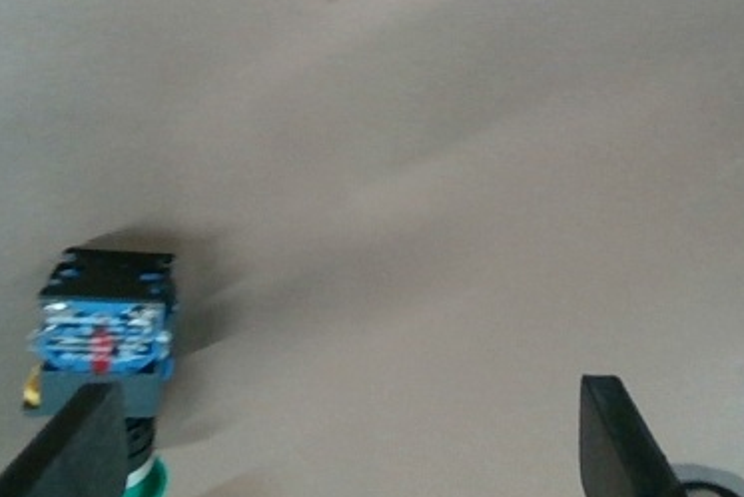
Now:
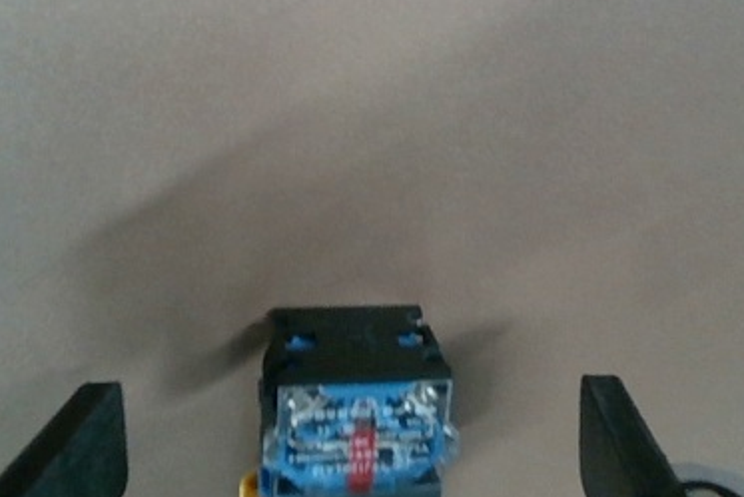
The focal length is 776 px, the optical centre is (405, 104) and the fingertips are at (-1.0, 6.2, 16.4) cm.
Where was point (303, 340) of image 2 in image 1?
[74, 271]
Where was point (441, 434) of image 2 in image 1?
[156, 340]
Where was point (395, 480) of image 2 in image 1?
[125, 368]
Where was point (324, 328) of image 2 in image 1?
[93, 263]
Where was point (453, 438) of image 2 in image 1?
[164, 343]
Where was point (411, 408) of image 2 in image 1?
[134, 321]
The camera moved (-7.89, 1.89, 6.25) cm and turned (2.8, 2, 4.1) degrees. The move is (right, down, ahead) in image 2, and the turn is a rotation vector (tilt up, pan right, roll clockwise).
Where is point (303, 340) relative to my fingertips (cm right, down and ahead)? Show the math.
Match in image 1: (74, 271)
Lens distortion: small
Corrected for the turn = (74, 271) rotated by (-2.8, -2, -4.1) degrees = (52, 339)
Shift in x = 52 - 303 = -251 px
Pixels from centre = 52 - 405 = -353 px
Depth = (focal length * move right - pixels from centre * move ahead) / shift = (776 * (-7.89) - (-353) * 6.25) / (-251) = (-6122.64 - (-2206.25)) / (-251) = -3916.39 / (-251) = 15.6 cm
Right of the camera = (x - centre x) * depth / focal length = (303 - 405) * 15.6 / 776 = -2.1 cm
Down from the camera = (y - centre y) * depth / focal length = (340 - 104) * 15.6 / 776 = 4.7 cm
From the fingertips = (right, down, depth) - fingertips = (-2.1, 4.7, 15.6) - (-1.0, 6.2, 16.4) = (-1.1, -1.5, -0.8) cm
Between the fingers? maybe
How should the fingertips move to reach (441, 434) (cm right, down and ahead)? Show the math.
Match in image 1: (156, 340)
Lens distortion: small
Corrected for the turn = (156, 340) rotated by (-2.8, -2, -4.1) degrees = (141, 404)
Shift in x = 141 - 441 = -300 px
Pixels from centre = 141 - 405 = -264 px
Depth = (focal length * move right - pixels from centre * move ahead) / shift = (776 * (-7.89) - (-264) * 6.25) / (-300) = (-6122.64 - (-1650)) / (-300) = -4472.64 / (-300) = 14.9 cm
Right of the camera = (x - centre x) * depth / focal length = (441 - 405) * 14.9 / 776 = 0.7 cm
Down from the camera = (y - centre y) * depth / focal length = (434 - 104) * 14.9 / 776 = 6.3 cm
From the fingertips = (right, down, depth) - fingertips = (0.7, 6.3, 14.9) - (-1.0, 6.2, 16.4) = (1.7, 0.1, -1.5) cm
Between the fingers? yes
